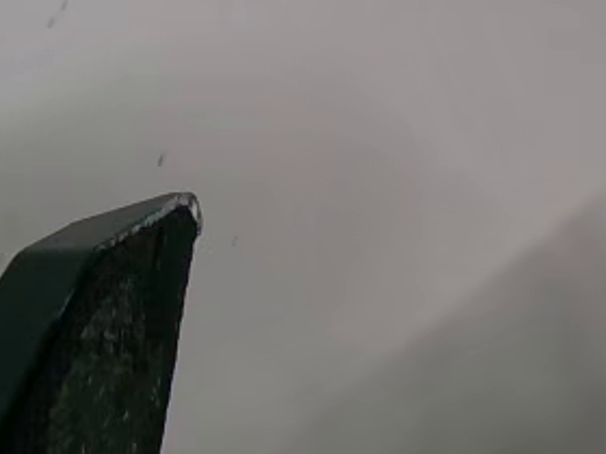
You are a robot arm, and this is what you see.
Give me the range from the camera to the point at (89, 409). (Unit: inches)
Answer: Close to 2.9 in.
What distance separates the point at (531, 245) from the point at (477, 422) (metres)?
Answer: ~0.031 m
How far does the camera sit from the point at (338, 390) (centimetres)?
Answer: Roughly 11.9 cm.
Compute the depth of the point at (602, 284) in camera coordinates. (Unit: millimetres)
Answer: It's about 127 mm away.
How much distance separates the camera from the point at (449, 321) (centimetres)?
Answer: 12.5 cm or so.
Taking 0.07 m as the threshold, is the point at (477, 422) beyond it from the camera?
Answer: yes
